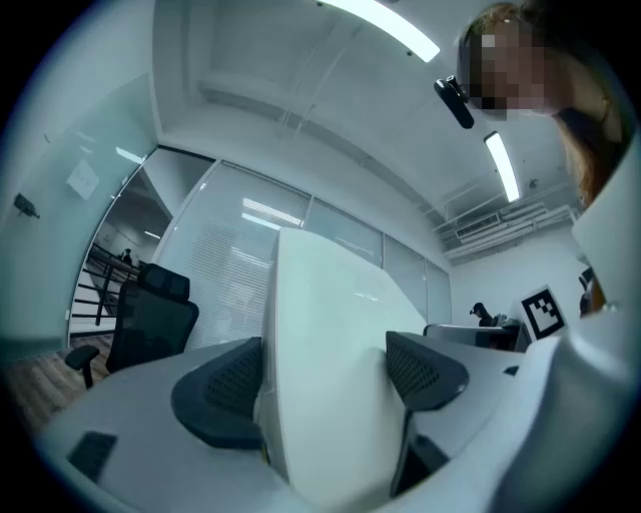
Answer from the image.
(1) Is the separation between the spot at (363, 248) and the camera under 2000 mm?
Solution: yes
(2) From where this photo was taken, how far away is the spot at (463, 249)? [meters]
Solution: 2.08 m
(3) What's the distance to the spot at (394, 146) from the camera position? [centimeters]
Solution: 156 cm
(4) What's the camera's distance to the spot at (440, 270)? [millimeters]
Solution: 2227 mm
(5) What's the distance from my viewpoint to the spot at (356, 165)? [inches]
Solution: 78 in
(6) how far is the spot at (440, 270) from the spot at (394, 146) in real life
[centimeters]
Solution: 209 cm
